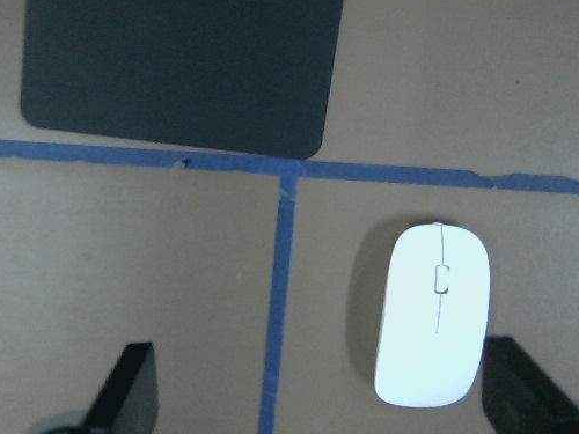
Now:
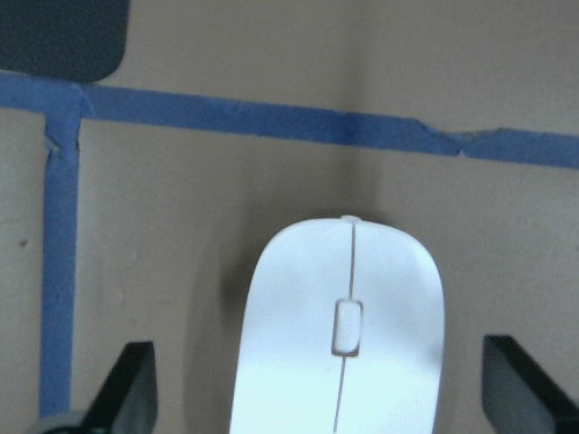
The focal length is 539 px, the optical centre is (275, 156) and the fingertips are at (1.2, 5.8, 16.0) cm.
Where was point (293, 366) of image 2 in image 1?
[414, 298]
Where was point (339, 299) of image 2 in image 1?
[437, 264]
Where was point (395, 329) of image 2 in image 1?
[465, 279]
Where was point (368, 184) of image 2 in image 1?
[446, 205]
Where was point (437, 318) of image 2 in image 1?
[486, 273]
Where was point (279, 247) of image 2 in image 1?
[404, 239]
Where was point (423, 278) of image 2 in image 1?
[478, 253]
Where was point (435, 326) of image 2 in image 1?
[486, 277]
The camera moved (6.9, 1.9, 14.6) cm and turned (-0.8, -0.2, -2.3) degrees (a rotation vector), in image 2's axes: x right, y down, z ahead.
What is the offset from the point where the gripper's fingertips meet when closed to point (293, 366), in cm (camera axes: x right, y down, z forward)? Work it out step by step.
In image 1: (414, 298)
Lens distortion: small
Corrected for the turn = (414, 298) rotated by (0.8, 0.2, 2.3) degrees = (410, 296)
Shift in x = 410 - 293 = 117 px
Pixels from centre = 410 - 275 = 135 px
Depth = (focal length * move right - pixels from centre * move ahead) / shift = (539 * 6.9 - 135 * 14.6) / 117 = (3719.1 - 1971) / 117 = 1748.1 / 117 = 14.9 cm
Right of the camera = (x - centre x) * depth / focal length = (293 - 275) * 14.9 / 539 = 0.5 cm
Down from the camera = (y - centre y) * depth / focal length = (366 - 156) * 14.9 / 539 = 5.8 cm
From the fingertips = (right, down, depth) - fingertips = (0.5, 5.8, 14.9) - (1.2, 5.8, 16.0) = (-0.7, 0.0, -1.1) cm
Between the fingers? yes
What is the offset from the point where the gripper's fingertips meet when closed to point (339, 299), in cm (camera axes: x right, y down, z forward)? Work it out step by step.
In image 1: (437, 264)
Lens distortion: small
Corrected for the turn = (437, 264) rotated by (0.8, 0.2, 2.3) degrees = (434, 263)
Shift in x = 434 - 339 = 95 px
Pixels from centre = 434 - 275 = 159 px
Depth = (focal length * move right - pixels from centre * move ahead) / shift = (539 * 6.9 - 159 * 14.6) / 95 = (3719.1 - 2321.4) / 95 = 1397.7 / 95 = 14.7 cm
Right of the camera = (x - centre x) * depth / focal length = (339 - 275) * 14.7 / 539 = 1.7 cm
Down from the camera = (y - centre y) * depth / focal length = (299 - 156) * 14.7 / 539 = 3.9 cm
From the fingertips = (right, down, depth) - fingertips = (1.7, 3.9, 14.7) - (1.2, 5.8, 16.0) = (0.5, -1.9, -1.3) cm
Between the fingers? no
